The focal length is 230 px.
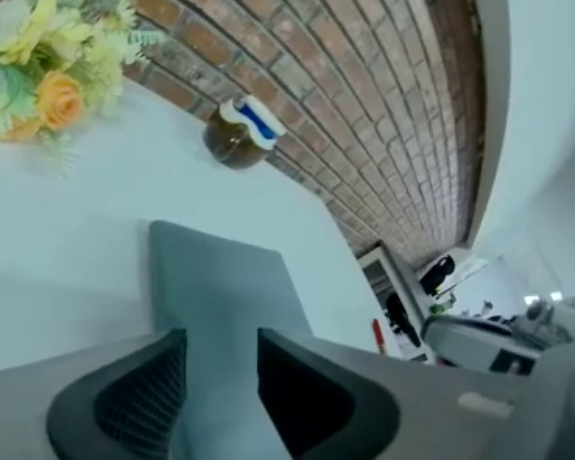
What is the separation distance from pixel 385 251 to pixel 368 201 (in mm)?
538

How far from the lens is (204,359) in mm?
132

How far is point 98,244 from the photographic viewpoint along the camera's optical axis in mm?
111

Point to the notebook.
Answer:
(220,281)

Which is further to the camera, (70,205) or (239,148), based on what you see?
(239,148)

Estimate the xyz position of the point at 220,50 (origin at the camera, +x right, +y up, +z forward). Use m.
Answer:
(-0.108, 0.334, 0.356)

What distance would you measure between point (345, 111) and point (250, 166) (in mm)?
392

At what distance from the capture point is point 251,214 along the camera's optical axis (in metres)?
0.295

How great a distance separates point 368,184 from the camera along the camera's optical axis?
2.981ft

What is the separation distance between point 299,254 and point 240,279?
16.3 centimetres

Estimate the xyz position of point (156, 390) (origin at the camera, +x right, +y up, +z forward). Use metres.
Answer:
(-0.050, -0.068, 0.077)

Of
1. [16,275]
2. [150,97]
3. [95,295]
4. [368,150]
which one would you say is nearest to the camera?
[16,275]

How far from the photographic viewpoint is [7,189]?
0.071 m

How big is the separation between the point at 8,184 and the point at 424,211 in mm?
1617

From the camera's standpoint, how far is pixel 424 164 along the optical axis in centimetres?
95.6

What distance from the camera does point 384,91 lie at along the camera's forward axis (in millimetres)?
581

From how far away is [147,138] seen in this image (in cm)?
20.7

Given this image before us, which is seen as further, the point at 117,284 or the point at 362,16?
the point at 362,16
